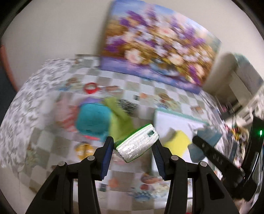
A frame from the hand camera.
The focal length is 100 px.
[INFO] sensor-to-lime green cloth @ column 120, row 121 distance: 12.2in
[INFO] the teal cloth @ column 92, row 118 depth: 8.8in
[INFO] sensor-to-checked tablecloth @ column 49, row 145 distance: 9.1in
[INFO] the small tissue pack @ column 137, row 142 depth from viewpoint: 3.9in
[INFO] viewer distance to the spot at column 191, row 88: 19.8in
